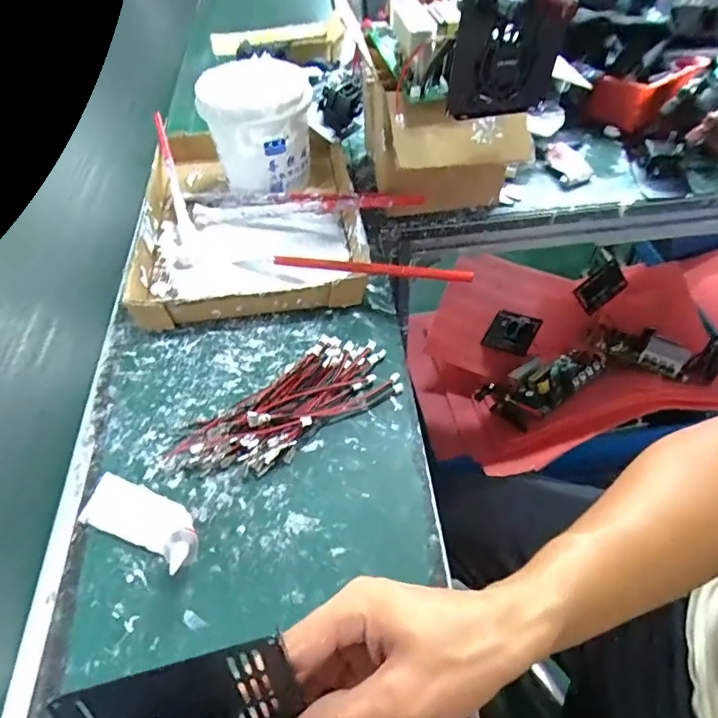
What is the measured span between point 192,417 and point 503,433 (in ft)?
2.01

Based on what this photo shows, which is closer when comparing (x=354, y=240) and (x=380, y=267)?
(x=380, y=267)

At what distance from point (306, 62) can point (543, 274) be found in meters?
0.63

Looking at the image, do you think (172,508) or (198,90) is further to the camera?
(198,90)

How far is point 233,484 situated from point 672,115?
0.69 m

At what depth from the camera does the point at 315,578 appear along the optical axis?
33.2 cm

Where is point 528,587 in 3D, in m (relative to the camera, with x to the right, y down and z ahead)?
(0.091, 0.123, 0.257)

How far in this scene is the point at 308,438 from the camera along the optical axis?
0.40 m

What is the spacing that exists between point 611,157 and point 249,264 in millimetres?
485

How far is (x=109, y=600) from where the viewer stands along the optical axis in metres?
0.33

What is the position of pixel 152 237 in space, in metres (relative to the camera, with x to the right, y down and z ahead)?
(-0.237, -0.140, 0.550)

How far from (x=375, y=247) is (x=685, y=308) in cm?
83.3

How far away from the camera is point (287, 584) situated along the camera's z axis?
13.01 inches

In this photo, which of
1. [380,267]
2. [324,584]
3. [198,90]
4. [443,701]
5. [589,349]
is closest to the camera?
[443,701]

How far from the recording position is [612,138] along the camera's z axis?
65.2 centimetres

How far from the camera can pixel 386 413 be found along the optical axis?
0.41 meters

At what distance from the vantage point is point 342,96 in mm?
630

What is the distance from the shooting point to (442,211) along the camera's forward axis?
56.0 cm

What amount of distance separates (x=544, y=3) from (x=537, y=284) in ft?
2.31

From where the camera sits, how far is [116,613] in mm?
323

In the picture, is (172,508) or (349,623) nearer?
(349,623)

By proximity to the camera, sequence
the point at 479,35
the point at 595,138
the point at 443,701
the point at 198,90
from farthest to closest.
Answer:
1. the point at 595,138
2. the point at 198,90
3. the point at 479,35
4. the point at 443,701

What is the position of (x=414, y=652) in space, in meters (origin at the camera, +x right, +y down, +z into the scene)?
(0.025, 0.133, 0.216)
